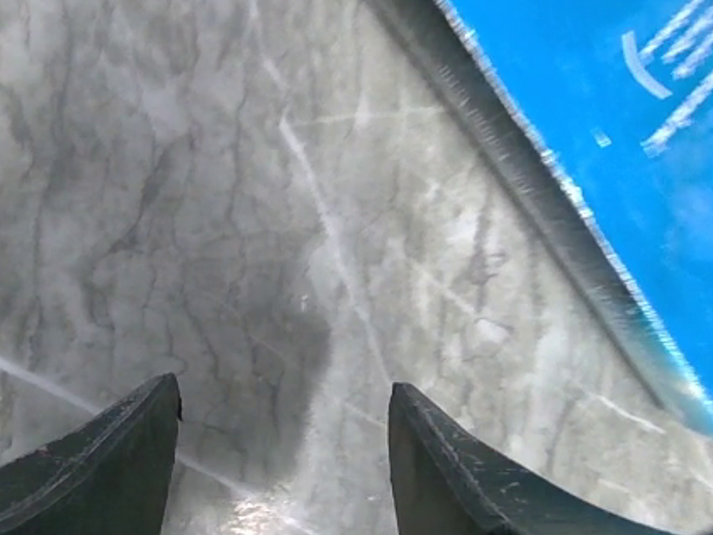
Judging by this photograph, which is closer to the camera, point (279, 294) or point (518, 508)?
point (518, 508)

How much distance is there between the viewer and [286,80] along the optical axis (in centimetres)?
16.8

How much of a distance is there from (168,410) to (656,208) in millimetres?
134

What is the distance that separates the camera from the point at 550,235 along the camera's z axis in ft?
0.61

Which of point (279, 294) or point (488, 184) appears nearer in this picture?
point (279, 294)

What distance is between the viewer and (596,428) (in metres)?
0.21

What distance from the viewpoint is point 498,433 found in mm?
195

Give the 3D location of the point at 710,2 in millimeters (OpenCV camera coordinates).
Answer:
(94, -70, 188)

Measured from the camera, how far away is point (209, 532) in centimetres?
16.1

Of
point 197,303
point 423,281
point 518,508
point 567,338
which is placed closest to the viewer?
point 518,508

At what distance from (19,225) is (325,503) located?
10.3cm

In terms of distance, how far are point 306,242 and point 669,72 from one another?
105mm

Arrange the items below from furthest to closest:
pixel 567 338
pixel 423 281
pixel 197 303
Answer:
pixel 567 338 → pixel 423 281 → pixel 197 303

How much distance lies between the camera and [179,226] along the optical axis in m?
0.16

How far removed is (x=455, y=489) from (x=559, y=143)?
10.8cm

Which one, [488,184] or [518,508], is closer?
[518,508]

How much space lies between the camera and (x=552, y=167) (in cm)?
16.8

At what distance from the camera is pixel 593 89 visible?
0.565 feet

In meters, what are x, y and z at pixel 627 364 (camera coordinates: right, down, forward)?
(0.086, 0.031, 0.215)

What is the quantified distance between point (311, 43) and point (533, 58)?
54 millimetres

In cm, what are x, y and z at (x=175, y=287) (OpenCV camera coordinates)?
(-4.3, 0.5, 15.7)

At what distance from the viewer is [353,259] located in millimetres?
176

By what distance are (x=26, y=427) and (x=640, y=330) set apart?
0.16 metres
